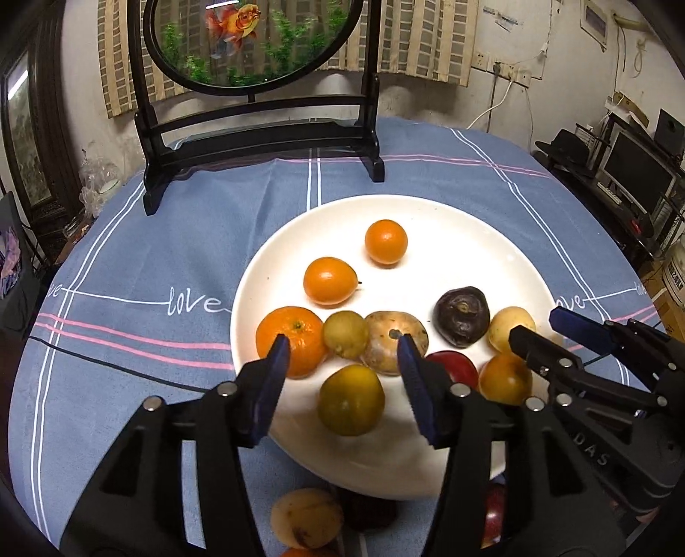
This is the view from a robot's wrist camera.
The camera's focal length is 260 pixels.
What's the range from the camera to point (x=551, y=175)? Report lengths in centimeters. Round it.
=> 40 cm from the camera.
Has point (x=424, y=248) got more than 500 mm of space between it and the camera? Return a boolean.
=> false
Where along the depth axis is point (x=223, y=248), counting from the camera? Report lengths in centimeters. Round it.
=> I'd estimate 24 cm.
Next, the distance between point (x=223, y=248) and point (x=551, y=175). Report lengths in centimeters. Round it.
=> Looks like 62 cm.
